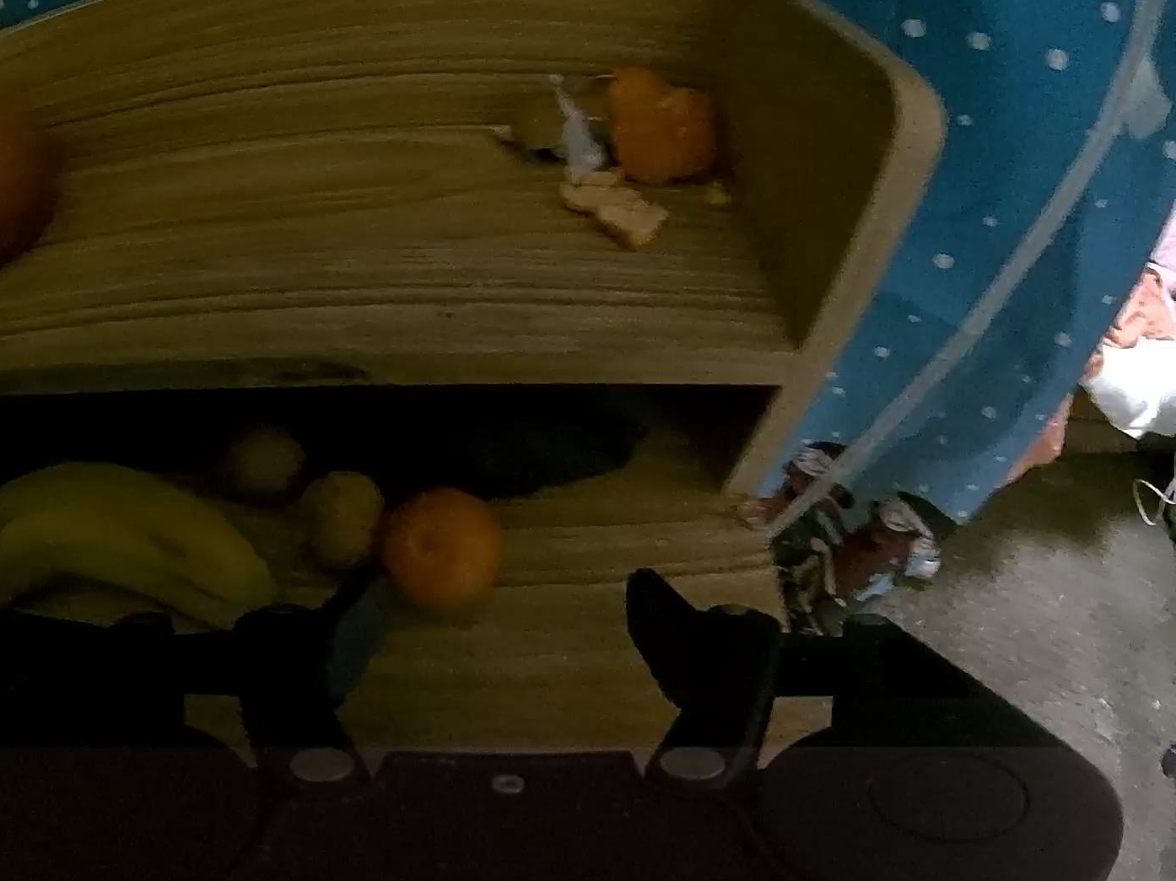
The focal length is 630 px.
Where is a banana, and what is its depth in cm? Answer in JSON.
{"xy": [189, 533], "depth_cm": 15.5}
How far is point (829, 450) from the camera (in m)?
0.330
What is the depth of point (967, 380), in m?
0.240
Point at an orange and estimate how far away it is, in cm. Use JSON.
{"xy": [442, 540], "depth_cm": 15.8}
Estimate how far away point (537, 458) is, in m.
0.178
